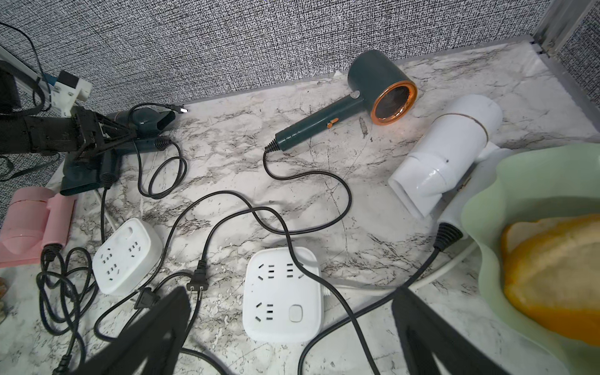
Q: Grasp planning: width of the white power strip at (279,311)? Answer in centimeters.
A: Approximately 10 centimeters.
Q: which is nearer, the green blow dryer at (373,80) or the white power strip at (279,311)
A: The nearer one is the white power strip.
